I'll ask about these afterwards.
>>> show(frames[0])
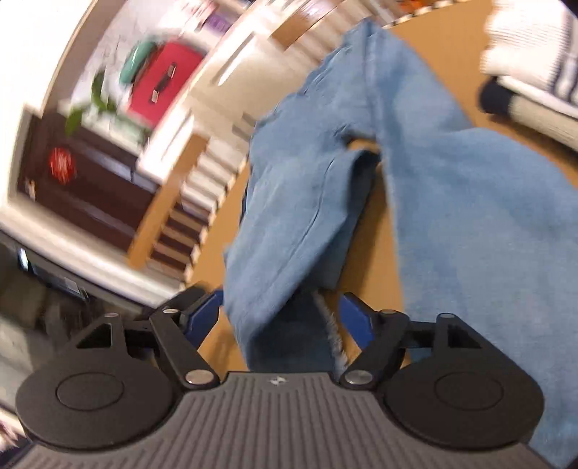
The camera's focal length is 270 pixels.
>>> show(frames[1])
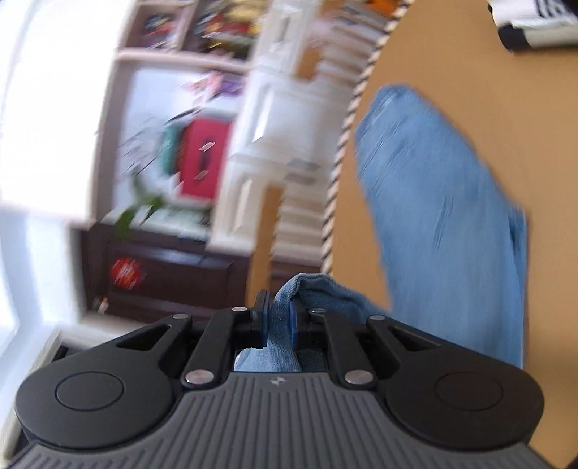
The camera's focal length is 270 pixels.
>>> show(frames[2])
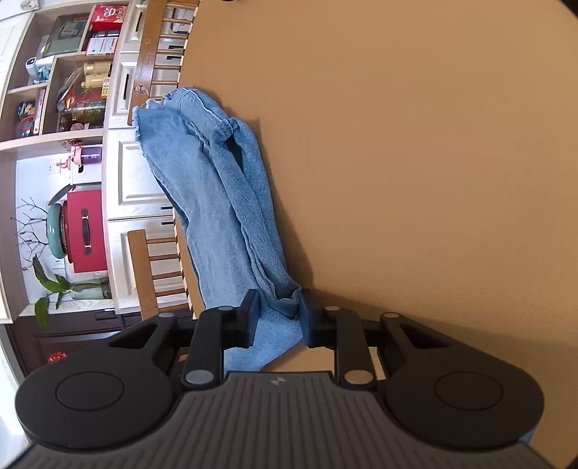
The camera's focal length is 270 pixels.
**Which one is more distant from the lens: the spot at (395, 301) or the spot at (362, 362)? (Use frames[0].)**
the spot at (395, 301)

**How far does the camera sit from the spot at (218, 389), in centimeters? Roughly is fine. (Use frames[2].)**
6 cm

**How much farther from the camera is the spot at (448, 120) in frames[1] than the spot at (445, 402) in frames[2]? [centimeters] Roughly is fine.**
28 cm

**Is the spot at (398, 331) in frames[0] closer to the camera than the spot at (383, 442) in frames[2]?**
no

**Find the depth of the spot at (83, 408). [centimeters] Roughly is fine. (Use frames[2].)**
4 cm

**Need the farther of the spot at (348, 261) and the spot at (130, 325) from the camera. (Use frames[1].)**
the spot at (130, 325)

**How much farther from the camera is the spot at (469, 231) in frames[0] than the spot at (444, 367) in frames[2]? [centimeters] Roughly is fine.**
8 cm

